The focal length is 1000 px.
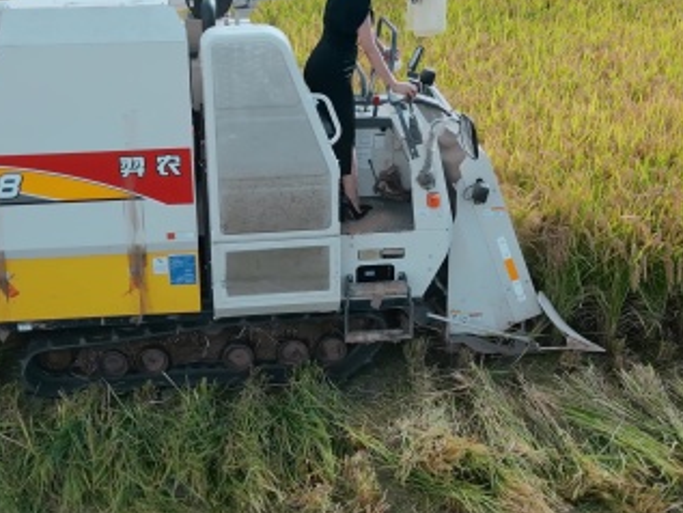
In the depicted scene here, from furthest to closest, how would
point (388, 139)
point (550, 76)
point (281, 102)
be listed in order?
point (550, 76) → point (388, 139) → point (281, 102)

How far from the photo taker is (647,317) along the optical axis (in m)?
6.00

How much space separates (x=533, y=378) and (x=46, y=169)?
2.91m

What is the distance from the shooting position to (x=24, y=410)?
529 cm

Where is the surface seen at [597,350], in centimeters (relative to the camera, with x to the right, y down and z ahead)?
(143, 52, 572)

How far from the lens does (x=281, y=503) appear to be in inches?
189

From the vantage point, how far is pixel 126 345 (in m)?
5.33

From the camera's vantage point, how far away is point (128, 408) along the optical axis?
5.18 meters

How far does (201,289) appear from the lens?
5.19 m

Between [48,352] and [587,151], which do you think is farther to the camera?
[587,151]

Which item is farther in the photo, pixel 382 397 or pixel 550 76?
pixel 550 76

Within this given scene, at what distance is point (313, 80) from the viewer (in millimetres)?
5289

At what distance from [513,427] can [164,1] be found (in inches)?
110

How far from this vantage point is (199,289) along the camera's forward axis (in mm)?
5101

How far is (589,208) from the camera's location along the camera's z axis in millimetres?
6006

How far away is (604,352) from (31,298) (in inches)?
128

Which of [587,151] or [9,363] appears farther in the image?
[587,151]

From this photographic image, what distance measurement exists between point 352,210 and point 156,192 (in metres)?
1.18

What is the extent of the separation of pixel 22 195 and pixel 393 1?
7487 mm

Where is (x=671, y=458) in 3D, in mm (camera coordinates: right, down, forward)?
(1624, 992, 5077)

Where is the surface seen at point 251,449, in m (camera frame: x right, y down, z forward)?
(-0.45, 0.95, 4.97)

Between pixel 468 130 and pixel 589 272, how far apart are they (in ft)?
3.87

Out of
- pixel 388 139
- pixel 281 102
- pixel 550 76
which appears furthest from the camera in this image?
pixel 550 76
